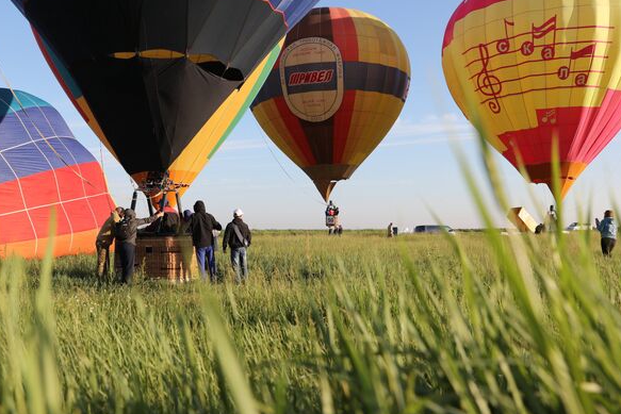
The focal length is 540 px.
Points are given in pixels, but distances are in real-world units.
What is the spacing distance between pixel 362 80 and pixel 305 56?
2377 millimetres

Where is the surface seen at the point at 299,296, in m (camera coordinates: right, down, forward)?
(-0.10, 0.81, 4.87)

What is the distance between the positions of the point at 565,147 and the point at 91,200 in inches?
567

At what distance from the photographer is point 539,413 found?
2.76 ft

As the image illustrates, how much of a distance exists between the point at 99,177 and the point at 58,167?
6.14ft

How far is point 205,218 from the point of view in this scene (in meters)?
10.1

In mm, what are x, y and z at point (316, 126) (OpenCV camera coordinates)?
(240, -3170, 21359)

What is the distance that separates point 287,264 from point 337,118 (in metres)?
10.8

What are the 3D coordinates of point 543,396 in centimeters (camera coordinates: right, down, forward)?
(40, 32, 93)

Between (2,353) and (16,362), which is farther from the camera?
(2,353)

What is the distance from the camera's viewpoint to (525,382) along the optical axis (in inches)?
34.8

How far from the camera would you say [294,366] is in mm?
2058

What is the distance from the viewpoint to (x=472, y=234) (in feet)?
114

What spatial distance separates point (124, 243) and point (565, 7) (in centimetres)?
1430

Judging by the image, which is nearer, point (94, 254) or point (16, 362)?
point (16, 362)

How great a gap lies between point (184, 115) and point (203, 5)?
1780 mm

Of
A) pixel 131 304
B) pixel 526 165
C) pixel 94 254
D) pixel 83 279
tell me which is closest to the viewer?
pixel 131 304

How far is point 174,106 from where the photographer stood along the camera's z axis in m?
8.86

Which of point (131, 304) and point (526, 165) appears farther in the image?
point (526, 165)

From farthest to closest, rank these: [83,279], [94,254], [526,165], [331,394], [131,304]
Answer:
[526,165] > [94,254] > [83,279] > [131,304] > [331,394]

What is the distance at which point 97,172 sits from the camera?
15617 mm

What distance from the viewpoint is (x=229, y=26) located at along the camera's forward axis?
8821 mm

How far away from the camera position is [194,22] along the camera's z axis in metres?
8.34
